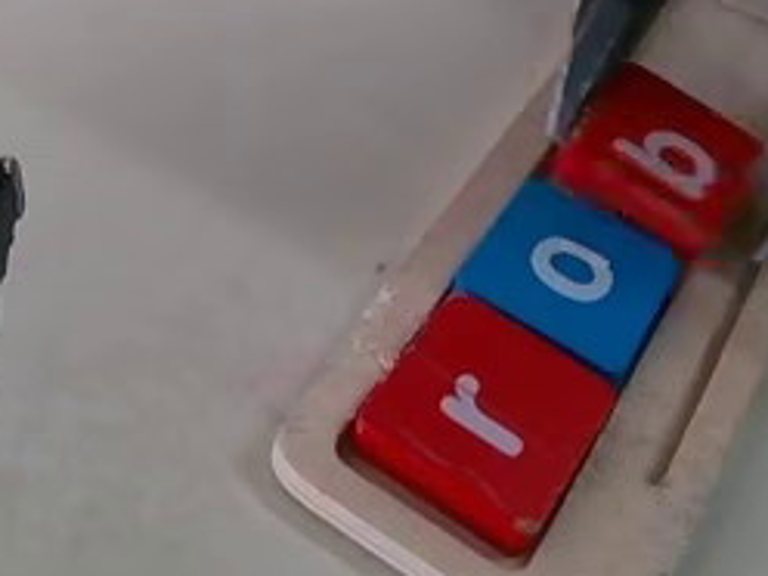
<question>What's the grasp width for the blue block at (x=562, y=267) in inches?</question>
<answer>around 1.2 inches</answer>
